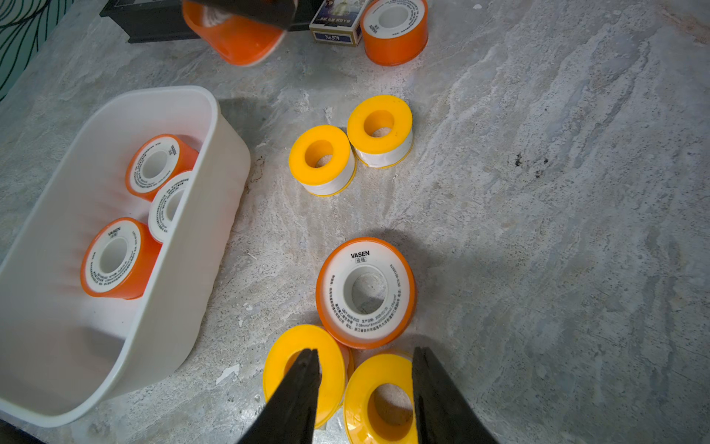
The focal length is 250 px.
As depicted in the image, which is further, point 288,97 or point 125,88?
point 125,88

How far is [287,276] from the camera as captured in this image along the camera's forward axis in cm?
21.0

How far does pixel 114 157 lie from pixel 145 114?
0.054m

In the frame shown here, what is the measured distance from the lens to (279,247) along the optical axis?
0.221 m

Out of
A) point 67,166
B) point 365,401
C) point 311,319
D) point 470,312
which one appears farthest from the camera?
point 67,166

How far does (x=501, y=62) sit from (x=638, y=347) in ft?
0.746

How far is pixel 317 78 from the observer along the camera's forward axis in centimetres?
28.0

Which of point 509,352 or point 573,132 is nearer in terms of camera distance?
point 509,352

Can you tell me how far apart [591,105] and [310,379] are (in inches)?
10.68

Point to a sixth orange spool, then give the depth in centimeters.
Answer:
(364, 292), 19.1 centimeters

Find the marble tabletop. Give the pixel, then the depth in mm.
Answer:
[538,231], 179 mm

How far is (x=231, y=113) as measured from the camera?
291mm

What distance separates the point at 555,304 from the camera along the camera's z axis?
162 millimetres

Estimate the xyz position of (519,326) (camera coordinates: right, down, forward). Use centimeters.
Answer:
(10.4, 6.5, 16.3)

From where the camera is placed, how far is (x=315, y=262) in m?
0.209

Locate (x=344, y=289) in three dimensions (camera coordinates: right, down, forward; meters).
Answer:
(-0.011, 0.045, 0.175)

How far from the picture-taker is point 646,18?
8.53 inches

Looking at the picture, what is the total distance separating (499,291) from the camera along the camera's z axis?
172 millimetres

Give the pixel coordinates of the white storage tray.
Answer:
[226,185]

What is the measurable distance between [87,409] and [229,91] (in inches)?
11.60
